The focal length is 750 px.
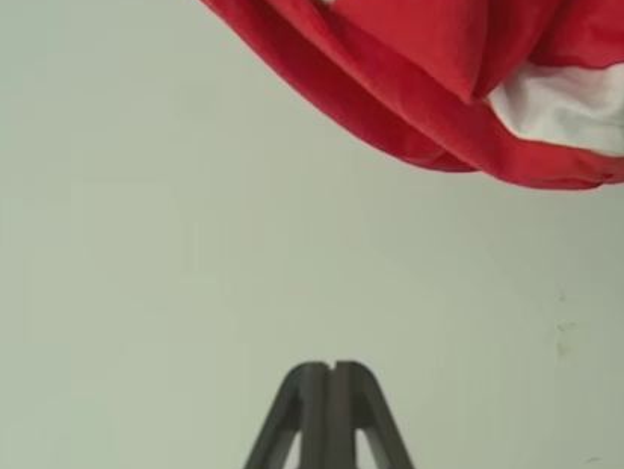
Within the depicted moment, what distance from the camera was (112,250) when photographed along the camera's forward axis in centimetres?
57.4

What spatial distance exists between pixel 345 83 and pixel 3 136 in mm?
402

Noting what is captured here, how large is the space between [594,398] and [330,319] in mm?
261

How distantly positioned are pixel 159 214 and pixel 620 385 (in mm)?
429

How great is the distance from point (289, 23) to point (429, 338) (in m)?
0.461

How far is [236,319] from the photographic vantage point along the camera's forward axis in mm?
601

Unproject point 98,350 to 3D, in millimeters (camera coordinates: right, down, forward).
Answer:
(-171, 91, 596)

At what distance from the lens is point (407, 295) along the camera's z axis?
0.609m

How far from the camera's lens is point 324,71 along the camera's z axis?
0.671 feet

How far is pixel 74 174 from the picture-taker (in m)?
0.556

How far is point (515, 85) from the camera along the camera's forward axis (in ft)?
0.631

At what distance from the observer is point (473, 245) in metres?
0.603

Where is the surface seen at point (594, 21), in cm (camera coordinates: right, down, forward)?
(6.5, -4.9, 18.0)

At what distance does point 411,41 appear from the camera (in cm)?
17.9

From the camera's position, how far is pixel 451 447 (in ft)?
2.154

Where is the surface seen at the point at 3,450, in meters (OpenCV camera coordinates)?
(-0.255, 0.175, 0.606)

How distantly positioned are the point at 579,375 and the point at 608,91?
20.55 inches
